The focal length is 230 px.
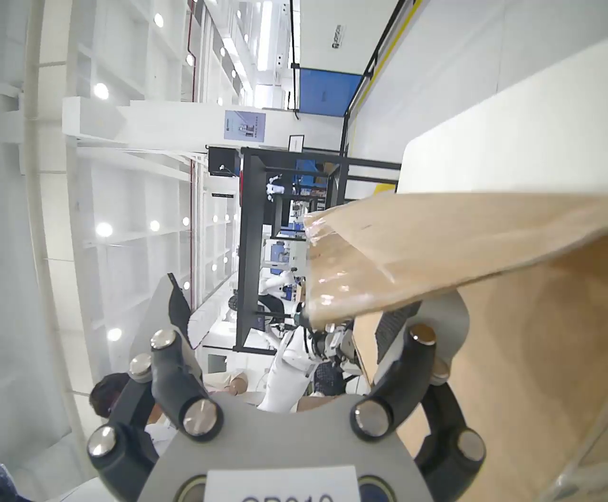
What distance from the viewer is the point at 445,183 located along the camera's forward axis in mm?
430

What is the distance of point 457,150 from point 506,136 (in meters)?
0.106

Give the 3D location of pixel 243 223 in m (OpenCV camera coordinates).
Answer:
(-0.198, -0.091, 0.832)

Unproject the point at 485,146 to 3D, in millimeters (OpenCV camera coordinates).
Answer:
(290, -159, 331)

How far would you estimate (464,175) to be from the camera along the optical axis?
1.236 ft

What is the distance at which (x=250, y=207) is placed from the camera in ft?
2.806

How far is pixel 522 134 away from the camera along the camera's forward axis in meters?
0.268

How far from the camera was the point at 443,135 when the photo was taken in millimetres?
444

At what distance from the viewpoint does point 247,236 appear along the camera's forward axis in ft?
2.775

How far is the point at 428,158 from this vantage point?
1.637 feet

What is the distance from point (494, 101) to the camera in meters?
0.315

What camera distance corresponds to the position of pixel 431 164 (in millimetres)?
485

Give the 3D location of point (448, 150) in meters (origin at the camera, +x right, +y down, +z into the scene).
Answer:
(0.294, -0.193, 0.427)
